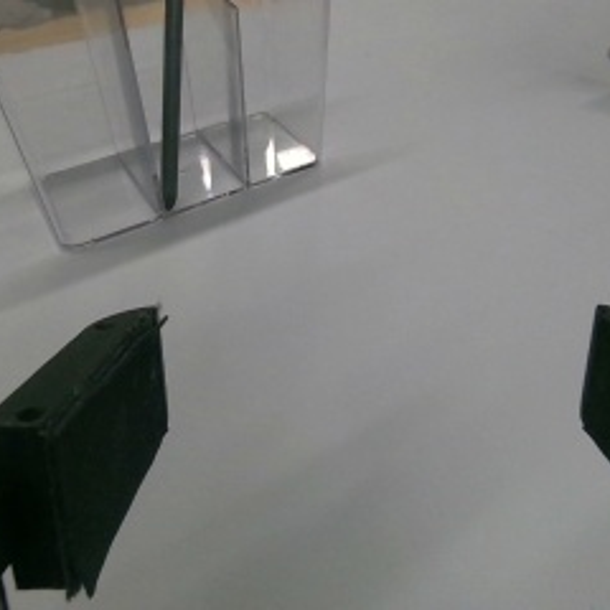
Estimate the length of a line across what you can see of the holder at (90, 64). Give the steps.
Actual size ≈ 12.8 cm
Opposite edges: (8, 123), (321, 123)
Size in pixels = 321 - 8 = 313 px
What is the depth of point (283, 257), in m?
0.228
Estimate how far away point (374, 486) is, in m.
0.164
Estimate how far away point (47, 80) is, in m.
0.177
